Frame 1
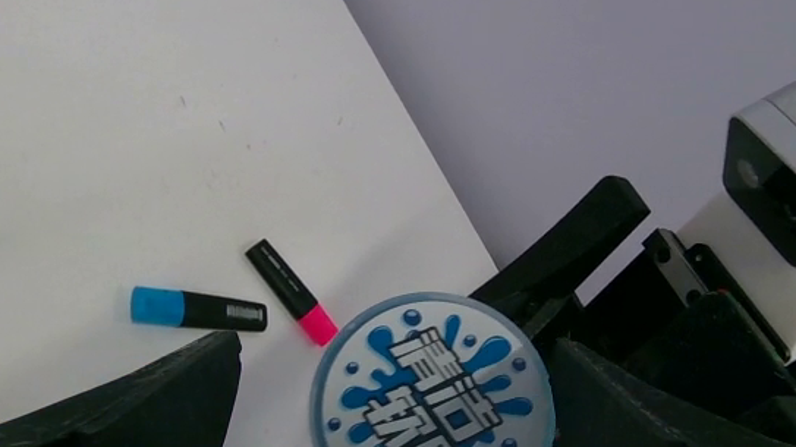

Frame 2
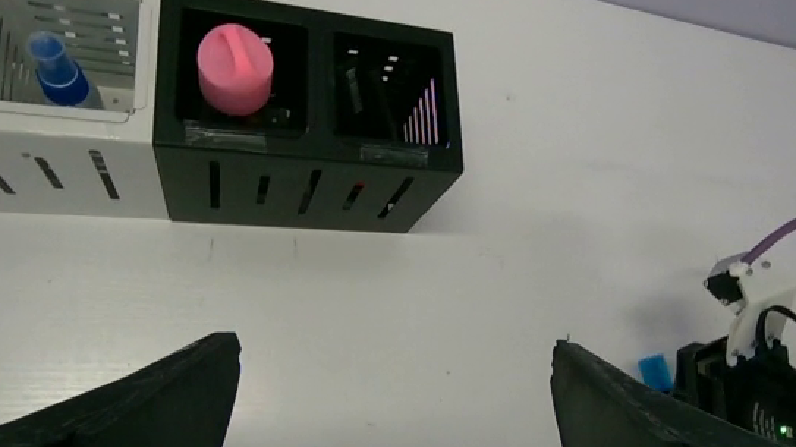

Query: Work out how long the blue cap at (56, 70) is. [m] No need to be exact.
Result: Roughly 0.04m.
